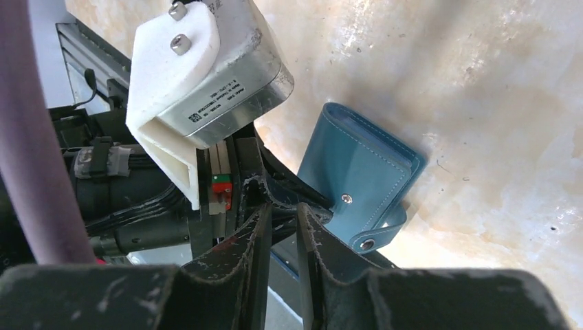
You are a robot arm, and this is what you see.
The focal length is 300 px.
<question>What gripper opening do I need for the card holder (mm)?</question>
<answer>About 83 millimetres</answer>
